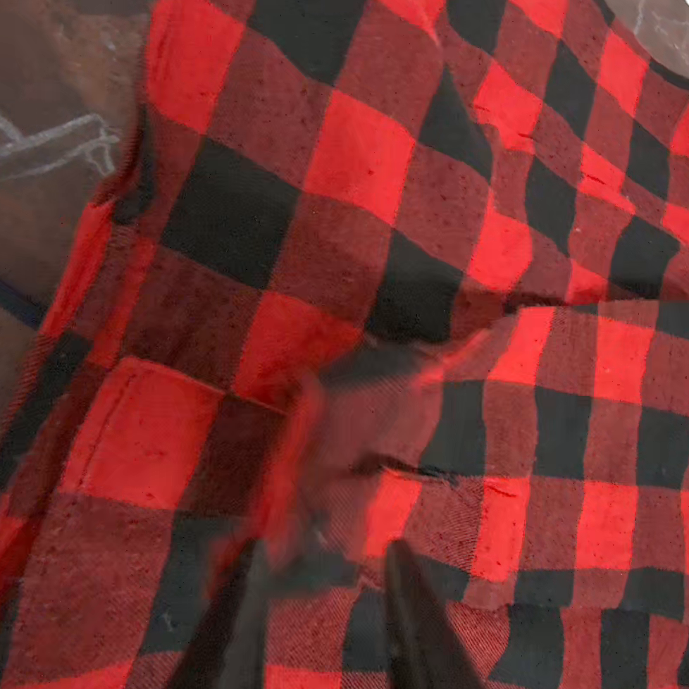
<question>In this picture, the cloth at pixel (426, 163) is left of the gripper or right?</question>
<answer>It's right for the cloth at pixel (426, 163).</answer>
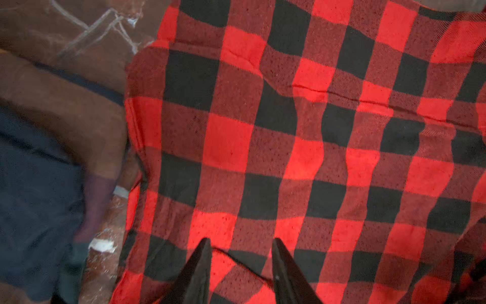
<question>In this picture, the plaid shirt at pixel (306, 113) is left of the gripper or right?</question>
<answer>It's right for the plaid shirt at pixel (306, 113).</answer>
